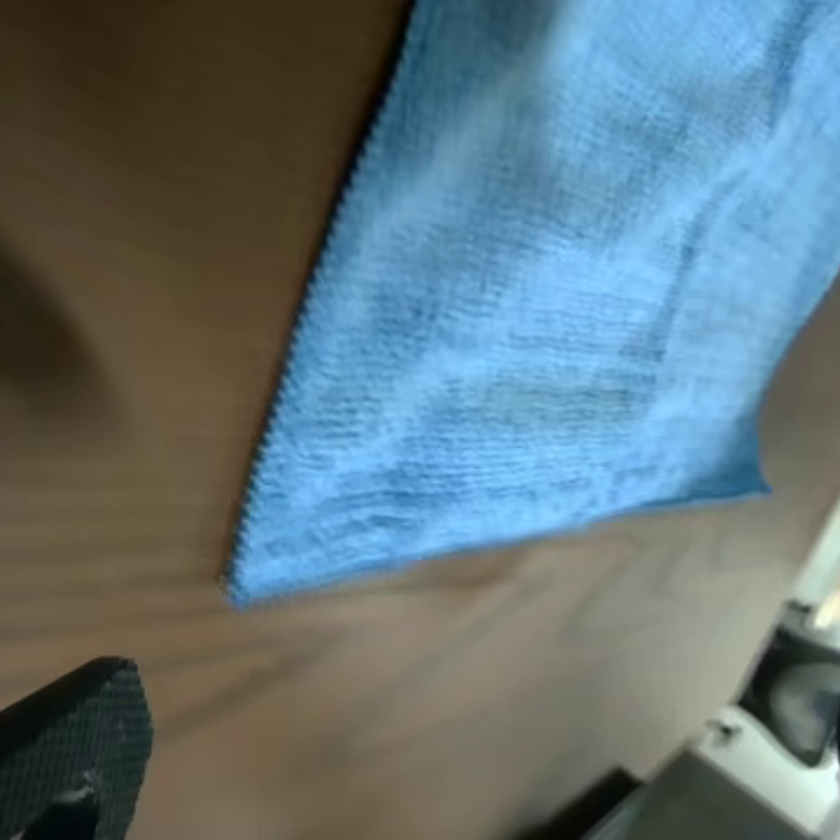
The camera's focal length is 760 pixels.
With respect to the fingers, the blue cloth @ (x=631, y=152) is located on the right.
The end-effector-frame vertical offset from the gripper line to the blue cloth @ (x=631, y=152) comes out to 0.05 m up.
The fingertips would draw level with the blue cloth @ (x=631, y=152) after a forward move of 0.14 m.
